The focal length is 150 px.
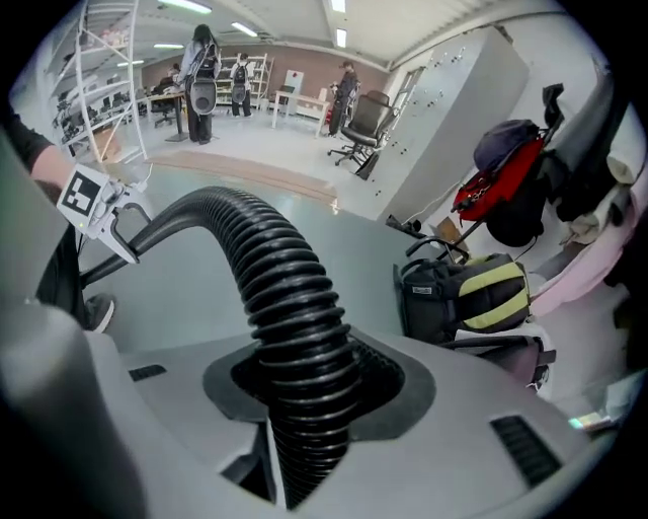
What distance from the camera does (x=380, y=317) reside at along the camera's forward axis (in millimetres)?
509

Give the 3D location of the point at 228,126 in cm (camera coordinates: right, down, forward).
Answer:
(-178.6, -248.5, 219.1)

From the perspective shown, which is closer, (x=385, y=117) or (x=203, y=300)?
(x=203, y=300)

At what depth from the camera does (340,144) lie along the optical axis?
9.082ft

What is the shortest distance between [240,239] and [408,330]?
61.3 cm

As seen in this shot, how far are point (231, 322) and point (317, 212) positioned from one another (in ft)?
1.940

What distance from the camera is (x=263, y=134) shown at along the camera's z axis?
220.1 centimetres

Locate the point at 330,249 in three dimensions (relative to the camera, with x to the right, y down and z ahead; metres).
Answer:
(0.042, -0.017, 0.624)

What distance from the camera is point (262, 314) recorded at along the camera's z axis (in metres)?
0.073

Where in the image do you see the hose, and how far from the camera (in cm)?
[288,295], 7.4 cm

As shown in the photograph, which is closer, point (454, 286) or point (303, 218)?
point (454, 286)

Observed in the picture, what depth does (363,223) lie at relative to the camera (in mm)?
806

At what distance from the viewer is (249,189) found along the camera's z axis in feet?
2.296

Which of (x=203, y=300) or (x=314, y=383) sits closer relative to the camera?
(x=314, y=383)

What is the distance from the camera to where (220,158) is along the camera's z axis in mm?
1173

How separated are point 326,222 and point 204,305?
58.5 cm

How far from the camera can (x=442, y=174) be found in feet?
2.948

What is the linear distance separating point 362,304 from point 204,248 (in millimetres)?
592
